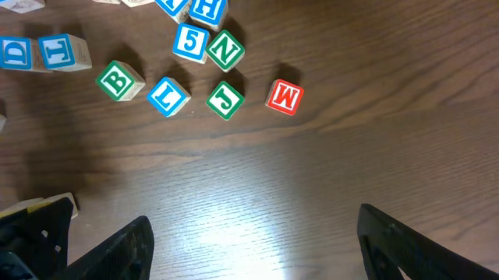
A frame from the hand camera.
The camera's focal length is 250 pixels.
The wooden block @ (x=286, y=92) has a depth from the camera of 10.2 inches.
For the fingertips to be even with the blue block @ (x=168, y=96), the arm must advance 7.1 inches.
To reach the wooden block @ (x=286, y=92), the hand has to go right.
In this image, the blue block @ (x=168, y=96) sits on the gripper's left.
